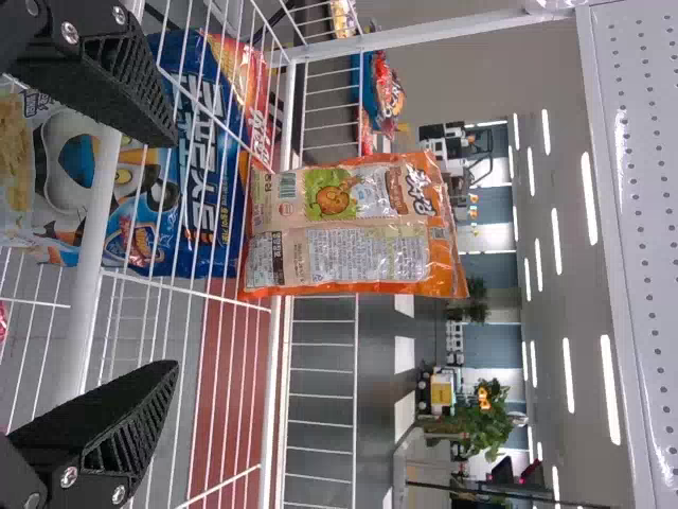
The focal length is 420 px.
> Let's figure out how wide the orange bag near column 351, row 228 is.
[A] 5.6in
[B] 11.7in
A
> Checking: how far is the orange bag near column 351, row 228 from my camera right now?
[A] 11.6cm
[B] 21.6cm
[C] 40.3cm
C
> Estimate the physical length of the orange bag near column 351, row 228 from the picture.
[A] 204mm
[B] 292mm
A
